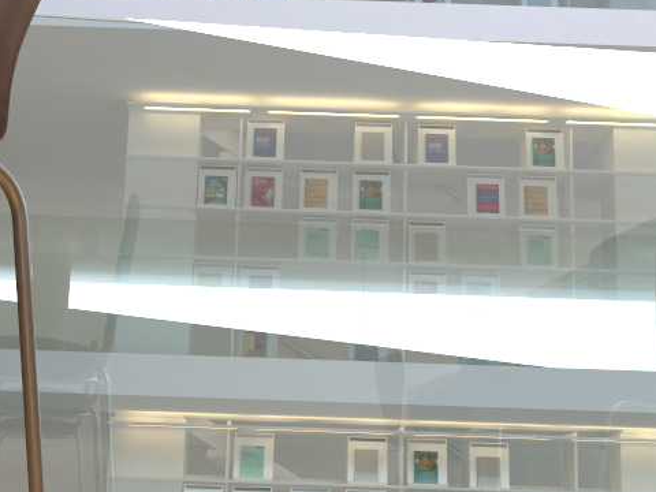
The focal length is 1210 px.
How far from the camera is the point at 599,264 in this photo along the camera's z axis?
1.68m

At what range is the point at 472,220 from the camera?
167 centimetres

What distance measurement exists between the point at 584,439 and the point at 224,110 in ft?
2.15

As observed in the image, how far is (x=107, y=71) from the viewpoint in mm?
1647

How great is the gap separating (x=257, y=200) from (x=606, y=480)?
0.59 m

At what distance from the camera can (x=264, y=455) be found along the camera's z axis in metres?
1.56

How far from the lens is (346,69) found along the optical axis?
169 cm

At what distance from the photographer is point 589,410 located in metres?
1.63

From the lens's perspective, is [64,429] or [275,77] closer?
[64,429]

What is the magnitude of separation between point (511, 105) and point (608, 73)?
152 millimetres

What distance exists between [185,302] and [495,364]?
42 centimetres

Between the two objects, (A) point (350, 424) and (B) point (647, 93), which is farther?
(B) point (647, 93)

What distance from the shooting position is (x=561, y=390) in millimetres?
1632

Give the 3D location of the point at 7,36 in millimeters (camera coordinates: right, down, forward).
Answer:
(-229, -150, 860)

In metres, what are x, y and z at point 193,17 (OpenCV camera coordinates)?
(-0.76, -1.30, 6.85)

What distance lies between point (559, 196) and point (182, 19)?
5.42m

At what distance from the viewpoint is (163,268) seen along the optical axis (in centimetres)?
160

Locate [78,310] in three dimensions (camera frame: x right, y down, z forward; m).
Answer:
(-0.33, 0.08, 1.57)

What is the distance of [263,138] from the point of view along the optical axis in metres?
1.66

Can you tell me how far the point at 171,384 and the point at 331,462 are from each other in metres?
0.23
